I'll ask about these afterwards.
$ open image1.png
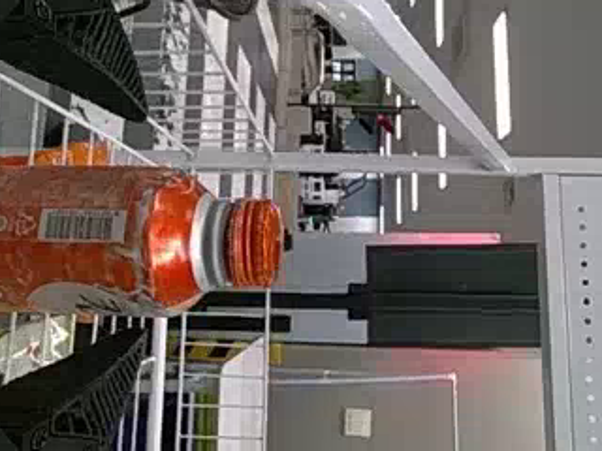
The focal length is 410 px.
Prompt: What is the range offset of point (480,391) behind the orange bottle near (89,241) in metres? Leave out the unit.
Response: 1.65

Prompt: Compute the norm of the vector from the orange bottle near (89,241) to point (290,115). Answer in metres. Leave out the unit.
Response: 7.12

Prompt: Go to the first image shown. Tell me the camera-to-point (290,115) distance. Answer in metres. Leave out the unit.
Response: 7.00

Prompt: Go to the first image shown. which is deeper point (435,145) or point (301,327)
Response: point (435,145)

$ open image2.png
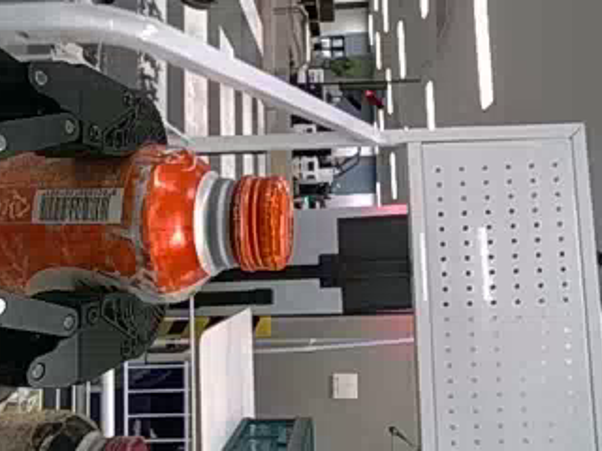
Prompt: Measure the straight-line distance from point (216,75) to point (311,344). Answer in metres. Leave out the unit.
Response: 1.91

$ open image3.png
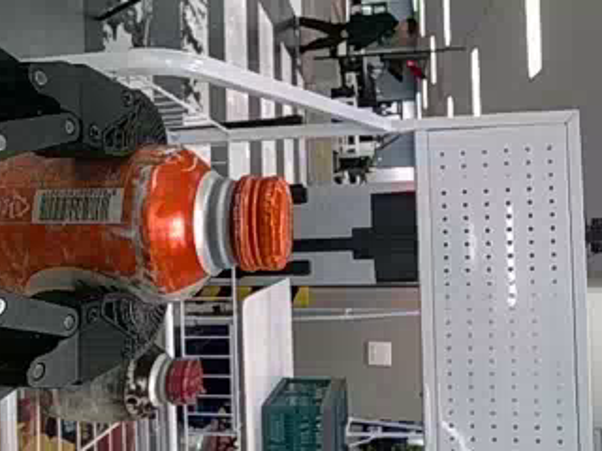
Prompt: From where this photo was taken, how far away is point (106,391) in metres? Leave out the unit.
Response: 0.33

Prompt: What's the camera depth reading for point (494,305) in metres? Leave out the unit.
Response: 0.49

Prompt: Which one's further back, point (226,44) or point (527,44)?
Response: point (527,44)

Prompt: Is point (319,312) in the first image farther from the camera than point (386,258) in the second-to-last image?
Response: Yes

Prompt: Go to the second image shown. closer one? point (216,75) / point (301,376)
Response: point (216,75)

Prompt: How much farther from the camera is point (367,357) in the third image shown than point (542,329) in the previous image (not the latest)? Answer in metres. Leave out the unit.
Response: 1.69

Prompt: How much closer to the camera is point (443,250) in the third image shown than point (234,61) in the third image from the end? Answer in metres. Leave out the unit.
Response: 3.38

